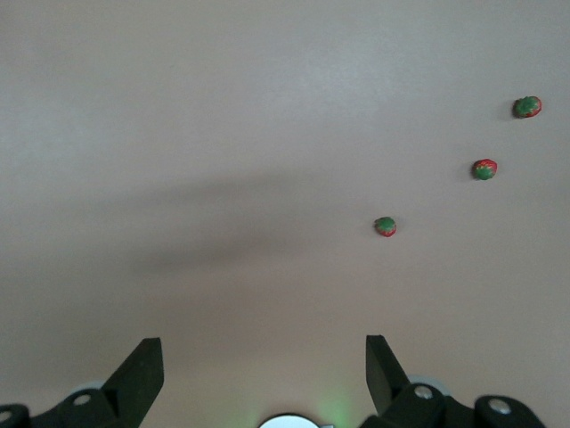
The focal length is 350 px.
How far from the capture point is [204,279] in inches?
24.01

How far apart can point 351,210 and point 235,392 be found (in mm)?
425

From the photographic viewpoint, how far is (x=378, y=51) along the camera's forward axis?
1.661 ft

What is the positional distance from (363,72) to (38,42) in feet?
1.60

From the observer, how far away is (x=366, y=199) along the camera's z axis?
1.867 ft

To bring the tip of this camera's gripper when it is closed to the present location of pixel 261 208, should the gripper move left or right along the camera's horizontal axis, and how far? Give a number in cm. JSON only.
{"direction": "left", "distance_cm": 3.2}

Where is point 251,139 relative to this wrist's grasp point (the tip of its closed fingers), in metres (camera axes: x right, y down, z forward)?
(-0.045, -0.179, 0.380)

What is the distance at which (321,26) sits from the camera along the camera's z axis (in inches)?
19.62

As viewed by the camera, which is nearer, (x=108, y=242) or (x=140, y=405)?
(x=140, y=405)

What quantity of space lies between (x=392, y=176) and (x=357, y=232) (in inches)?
4.23

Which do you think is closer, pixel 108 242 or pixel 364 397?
pixel 108 242

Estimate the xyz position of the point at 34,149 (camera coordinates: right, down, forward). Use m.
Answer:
(-0.410, -0.107, 0.553)

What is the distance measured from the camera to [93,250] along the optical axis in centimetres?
59.7

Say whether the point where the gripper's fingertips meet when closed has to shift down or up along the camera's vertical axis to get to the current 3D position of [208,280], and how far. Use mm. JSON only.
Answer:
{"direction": "down", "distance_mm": 55}

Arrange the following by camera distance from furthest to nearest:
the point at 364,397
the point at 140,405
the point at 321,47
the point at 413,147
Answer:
the point at 364,397
the point at 413,147
the point at 321,47
the point at 140,405

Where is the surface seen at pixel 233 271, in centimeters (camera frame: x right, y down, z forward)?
(-9.4, 9.8, 60.6)

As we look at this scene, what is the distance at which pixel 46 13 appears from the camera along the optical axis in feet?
1.64

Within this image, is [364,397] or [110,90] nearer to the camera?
[110,90]

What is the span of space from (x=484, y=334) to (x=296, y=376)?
36.2cm

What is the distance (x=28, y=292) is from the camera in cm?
61.9

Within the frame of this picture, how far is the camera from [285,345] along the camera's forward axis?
64.4 centimetres

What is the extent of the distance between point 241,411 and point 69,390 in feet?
1.13

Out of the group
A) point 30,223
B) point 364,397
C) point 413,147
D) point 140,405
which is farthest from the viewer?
point 364,397

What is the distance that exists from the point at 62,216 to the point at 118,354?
0.28 meters

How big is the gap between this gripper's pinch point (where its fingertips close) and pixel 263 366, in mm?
545

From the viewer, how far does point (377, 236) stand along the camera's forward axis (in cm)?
58.6

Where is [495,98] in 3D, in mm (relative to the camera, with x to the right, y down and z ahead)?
(322, -180, 527)
